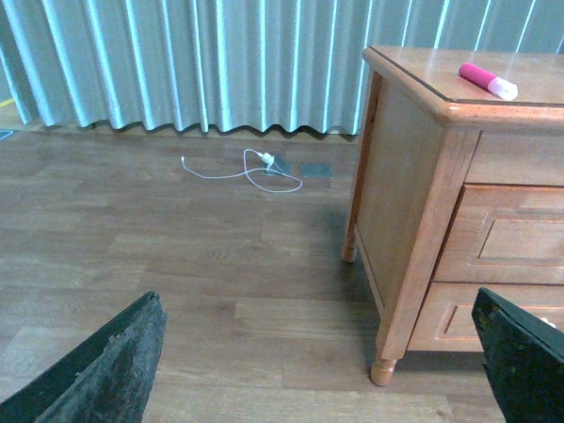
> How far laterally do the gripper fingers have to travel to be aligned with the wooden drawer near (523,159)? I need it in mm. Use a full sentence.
Laterally, the wooden drawer near (523,159) lies away from the gripper tips by 264 mm to the right.
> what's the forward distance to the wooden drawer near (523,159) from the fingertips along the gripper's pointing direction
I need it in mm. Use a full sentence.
Along the tool axis, the wooden drawer near (523,159) sits beyond the tool tip by 318 mm.
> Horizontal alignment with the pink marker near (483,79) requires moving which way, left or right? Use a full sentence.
Aligning the TCP with the pink marker near (483,79) requires a shift to the right.
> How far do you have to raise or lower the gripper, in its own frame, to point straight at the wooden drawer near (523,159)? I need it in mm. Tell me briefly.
You'd move 70 mm down.
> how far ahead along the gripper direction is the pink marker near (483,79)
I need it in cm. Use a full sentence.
Projected onto the approach axis, the distance from the fingertips to the pink marker near (483,79) comes to 37.4 cm.
